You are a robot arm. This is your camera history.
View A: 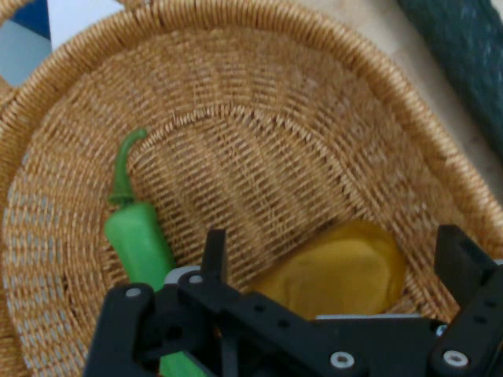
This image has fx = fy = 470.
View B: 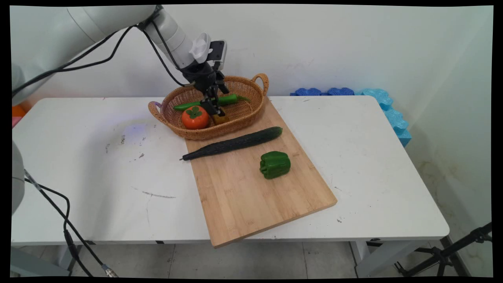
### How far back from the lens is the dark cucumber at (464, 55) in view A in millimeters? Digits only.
241

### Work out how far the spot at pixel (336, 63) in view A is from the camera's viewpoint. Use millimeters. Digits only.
234

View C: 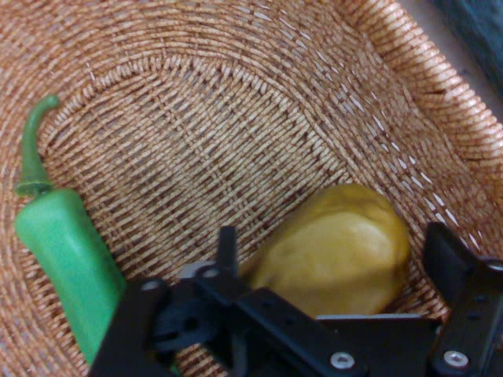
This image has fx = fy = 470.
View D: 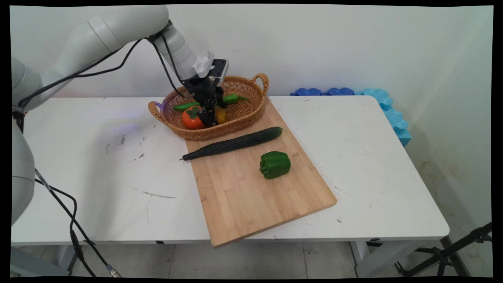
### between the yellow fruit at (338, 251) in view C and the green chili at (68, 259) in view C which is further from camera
green chili

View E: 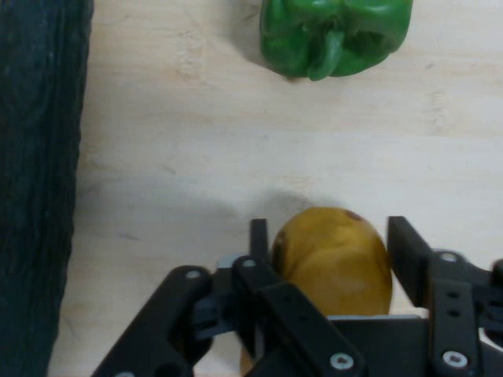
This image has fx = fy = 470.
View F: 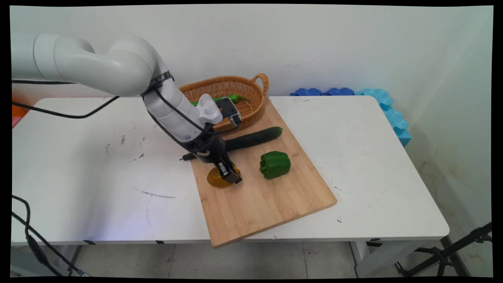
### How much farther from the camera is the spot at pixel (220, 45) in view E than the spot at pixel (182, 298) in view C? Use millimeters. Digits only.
98

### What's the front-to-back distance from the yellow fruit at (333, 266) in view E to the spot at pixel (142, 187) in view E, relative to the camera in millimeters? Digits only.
62

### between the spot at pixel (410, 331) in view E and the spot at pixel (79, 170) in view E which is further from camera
spot at pixel (79, 170) in view E

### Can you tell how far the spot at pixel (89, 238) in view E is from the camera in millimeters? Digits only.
223

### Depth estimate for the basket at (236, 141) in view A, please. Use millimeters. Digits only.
293

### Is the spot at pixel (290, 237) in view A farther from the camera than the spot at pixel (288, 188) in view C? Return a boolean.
True

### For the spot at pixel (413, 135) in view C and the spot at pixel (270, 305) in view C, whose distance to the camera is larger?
spot at pixel (413, 135) in view C

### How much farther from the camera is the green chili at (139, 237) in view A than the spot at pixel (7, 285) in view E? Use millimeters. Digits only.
89

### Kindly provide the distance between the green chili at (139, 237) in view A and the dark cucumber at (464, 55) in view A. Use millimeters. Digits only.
198

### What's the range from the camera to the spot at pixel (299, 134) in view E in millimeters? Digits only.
237

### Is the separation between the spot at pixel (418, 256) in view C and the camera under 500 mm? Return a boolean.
True

